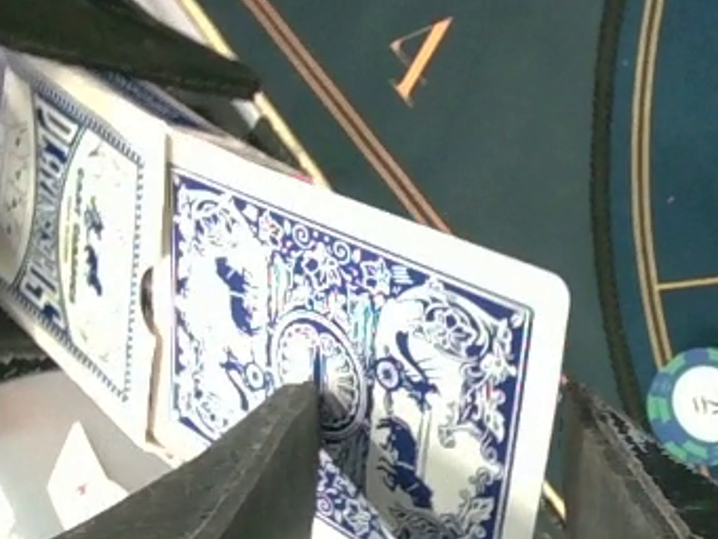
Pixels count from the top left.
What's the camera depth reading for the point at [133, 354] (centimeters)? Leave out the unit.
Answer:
17.8
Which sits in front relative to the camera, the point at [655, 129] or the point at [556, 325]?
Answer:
point at [556, 325]
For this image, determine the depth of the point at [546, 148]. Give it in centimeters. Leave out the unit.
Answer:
36.9
